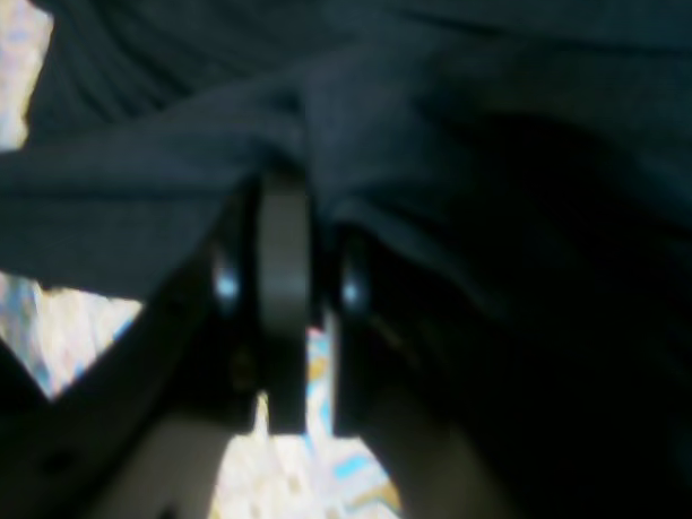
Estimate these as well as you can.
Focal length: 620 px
Between the point at (673, 97) and the point at (426, 9), the more distant from the lens is the point at (426, 9).
Between the point at (6, 55) and the point at (552, 115), the one that comes first in depth is the point at (552, 115).
Between the point at (17, 43) and the point at (236, 476), the one closer to the camera is the point at (236, 476).
The distance from the camera to the point at (43, 124) comes out to 433 mm.
The Euclidean distance from the point at (552, 115) to the point at (236, 476) measures 207 mm.
